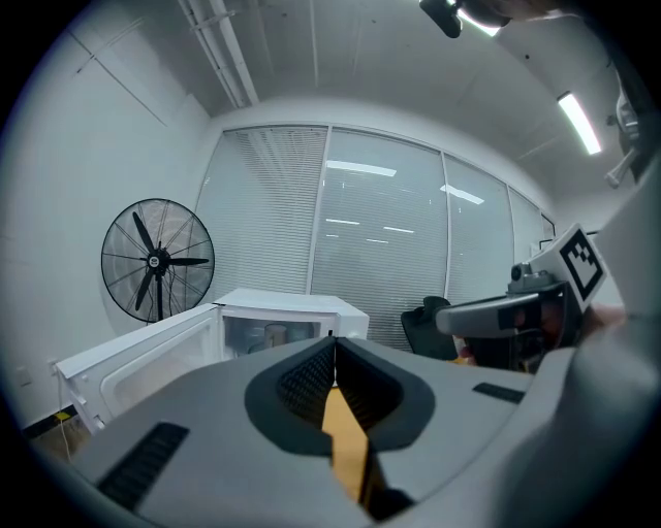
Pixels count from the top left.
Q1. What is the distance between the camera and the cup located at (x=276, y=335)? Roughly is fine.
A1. The camera is separated from the cup located at (x=276, y=335) by 48 centimetres.

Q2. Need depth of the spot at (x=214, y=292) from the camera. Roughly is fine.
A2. The spot at (x=214, y=292) is at a depth of 106 centimetres.

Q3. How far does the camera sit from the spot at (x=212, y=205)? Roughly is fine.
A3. The camera is separated from the spot at (x=212, y=205) by 108 centimetres.

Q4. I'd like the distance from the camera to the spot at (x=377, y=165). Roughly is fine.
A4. The camera depth at the spot at (x=377, y=165) is 114 centimetres.

